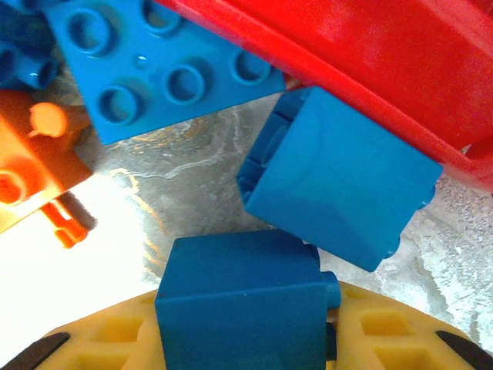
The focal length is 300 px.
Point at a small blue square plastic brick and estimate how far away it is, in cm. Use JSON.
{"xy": [243, 300], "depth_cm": 6.9}
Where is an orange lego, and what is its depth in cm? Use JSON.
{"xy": [40, 163], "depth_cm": 7.3}
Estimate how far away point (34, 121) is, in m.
0.070
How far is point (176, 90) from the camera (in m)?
0.070
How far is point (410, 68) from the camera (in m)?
0.056
